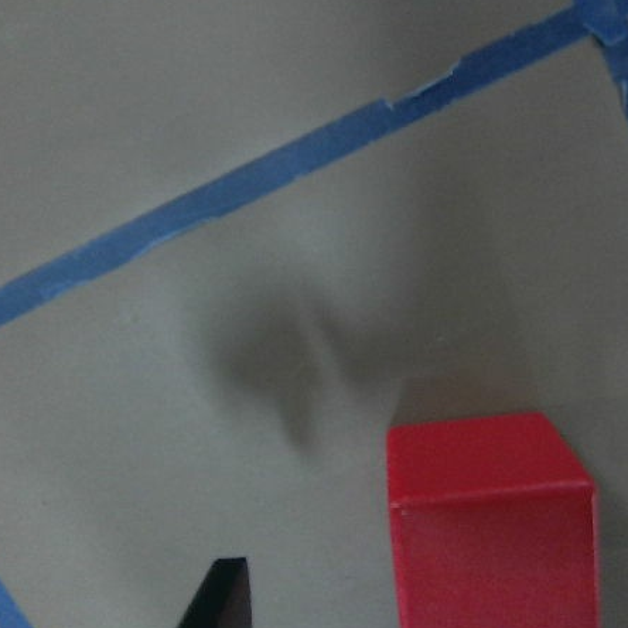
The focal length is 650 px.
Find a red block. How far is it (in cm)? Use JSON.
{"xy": [492, 499], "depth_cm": 14.4}
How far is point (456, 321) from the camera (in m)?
0.18
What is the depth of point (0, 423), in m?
0.19
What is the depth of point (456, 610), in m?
0.15
